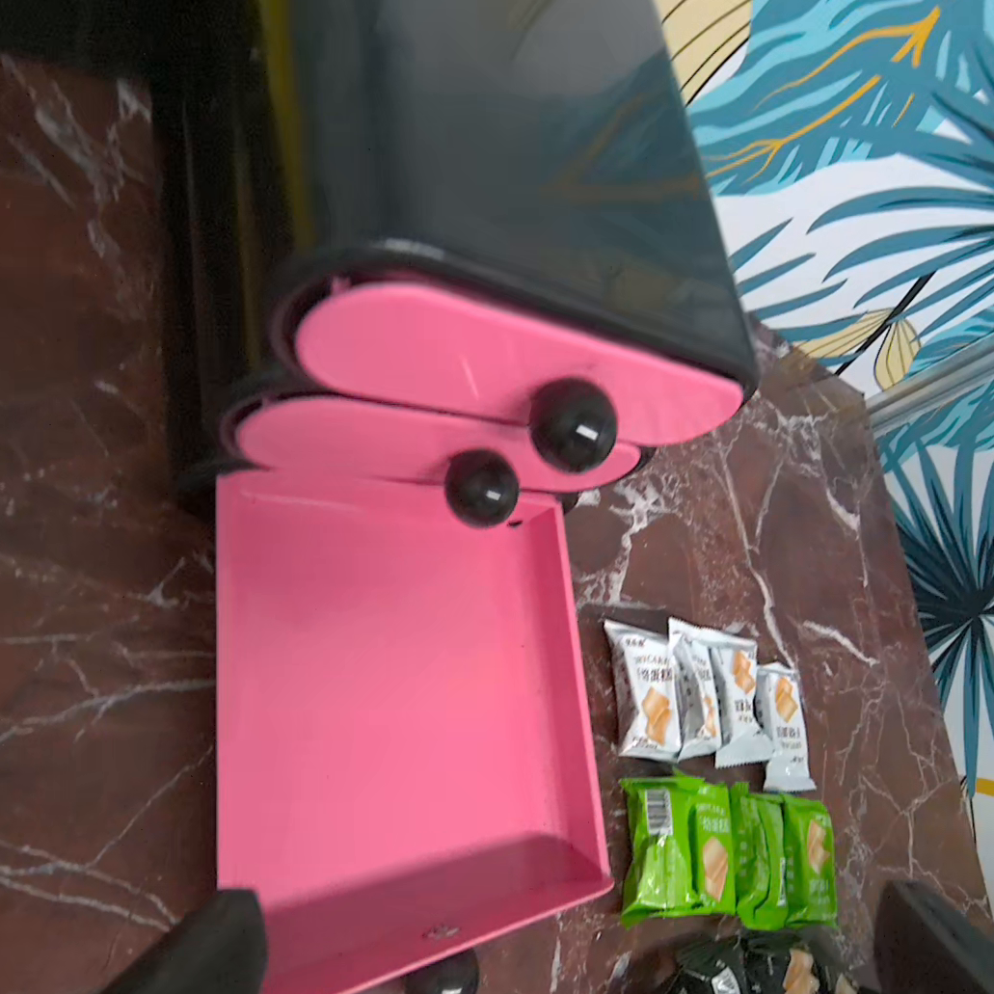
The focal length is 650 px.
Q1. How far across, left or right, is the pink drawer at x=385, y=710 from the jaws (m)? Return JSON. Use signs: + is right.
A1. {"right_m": -0.084}

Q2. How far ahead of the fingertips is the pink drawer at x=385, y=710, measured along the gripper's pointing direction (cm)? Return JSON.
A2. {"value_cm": 17.2}

